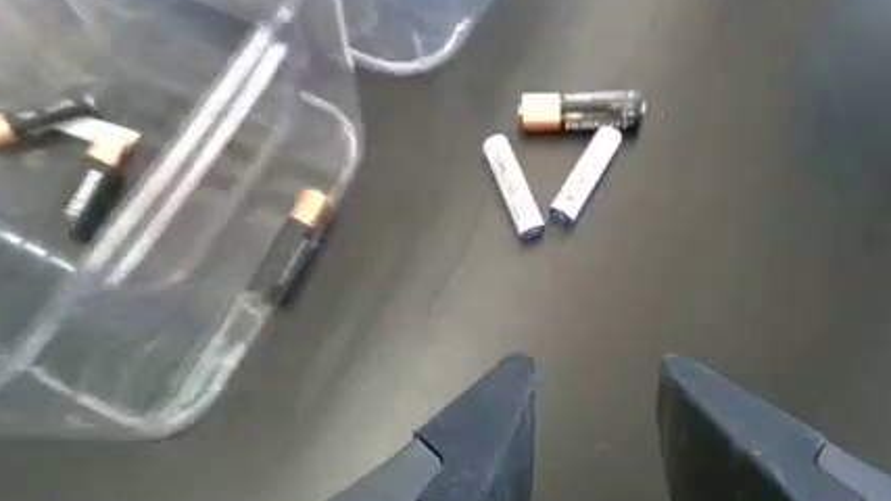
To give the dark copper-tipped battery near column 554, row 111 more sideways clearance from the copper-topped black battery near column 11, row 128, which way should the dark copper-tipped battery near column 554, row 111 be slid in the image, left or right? Right.
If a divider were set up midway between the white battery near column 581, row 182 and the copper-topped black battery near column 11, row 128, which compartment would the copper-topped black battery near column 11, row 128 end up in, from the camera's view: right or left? Left.
